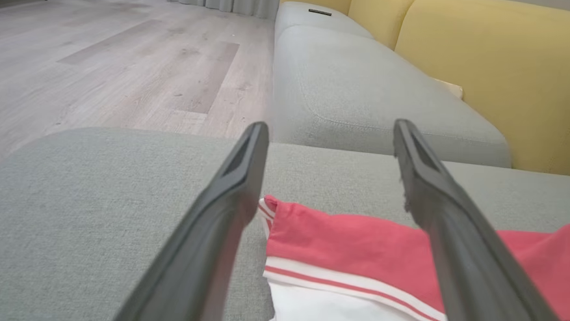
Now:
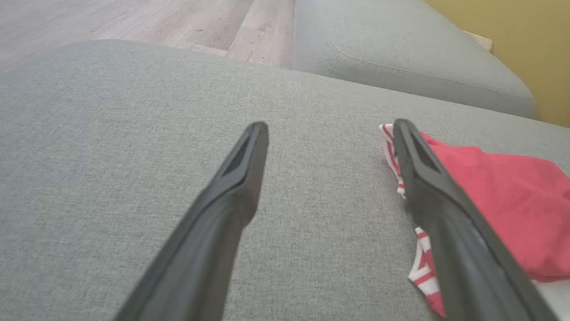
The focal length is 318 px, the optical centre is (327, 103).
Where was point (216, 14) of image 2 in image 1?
[196, 77]
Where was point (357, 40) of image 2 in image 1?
[333, 101]
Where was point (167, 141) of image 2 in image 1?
[141, 244]
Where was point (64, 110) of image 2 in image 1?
[37, 217]
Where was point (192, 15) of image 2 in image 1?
[172, 80]
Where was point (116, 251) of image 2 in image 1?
out of view
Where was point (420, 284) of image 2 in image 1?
out of view
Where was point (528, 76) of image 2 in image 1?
[500, 120]
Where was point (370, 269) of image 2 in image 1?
out of view
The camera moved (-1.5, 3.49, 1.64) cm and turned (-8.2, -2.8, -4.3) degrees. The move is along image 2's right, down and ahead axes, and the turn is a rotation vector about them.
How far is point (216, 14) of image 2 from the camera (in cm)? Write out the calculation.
Match in image 1: (196, 77)
Lens distortion: small
Corrected for the turn = (196, 77) rotated by (8.2, 2.8, 4.3) degrees = (215, 22)
Shift in y = 22 - 14 = 8 px, too small to triangulate
Depth ~ 158.5 cm
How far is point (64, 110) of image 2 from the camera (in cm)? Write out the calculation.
Match in image 1: (37, 217)
Lens distortion: too large to triangulate
Depth ~ 26.8 cm
